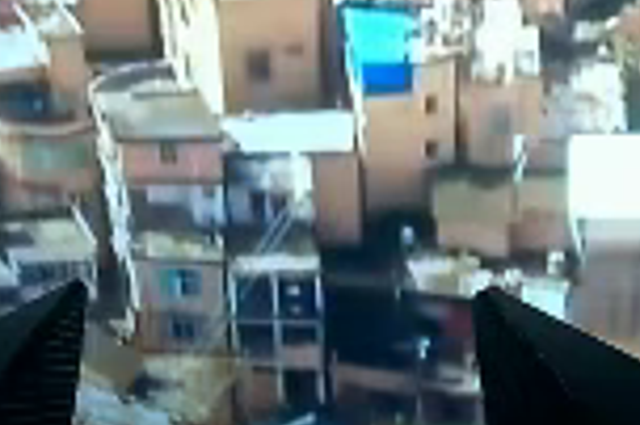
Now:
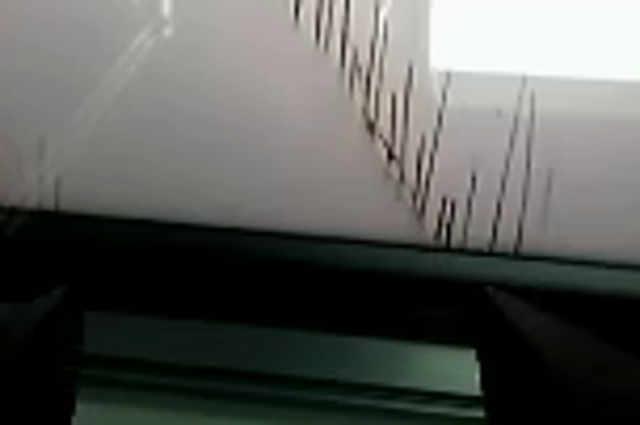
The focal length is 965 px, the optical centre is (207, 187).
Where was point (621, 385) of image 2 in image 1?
on the gripper
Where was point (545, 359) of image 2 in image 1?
on the gripper
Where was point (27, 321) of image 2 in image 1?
on the gripper
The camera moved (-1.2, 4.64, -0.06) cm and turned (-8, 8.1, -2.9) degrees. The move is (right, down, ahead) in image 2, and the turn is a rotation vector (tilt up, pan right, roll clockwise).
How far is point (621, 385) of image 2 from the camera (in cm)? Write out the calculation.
Match in image 1: it moves with the camera, so can't triangulate
Estimated depth ≈ 11.9 cm
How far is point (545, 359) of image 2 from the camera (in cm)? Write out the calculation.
Match in image 1: it moves with the camera, so can't triangulate
Estimated depth ≈ 13.1 cm
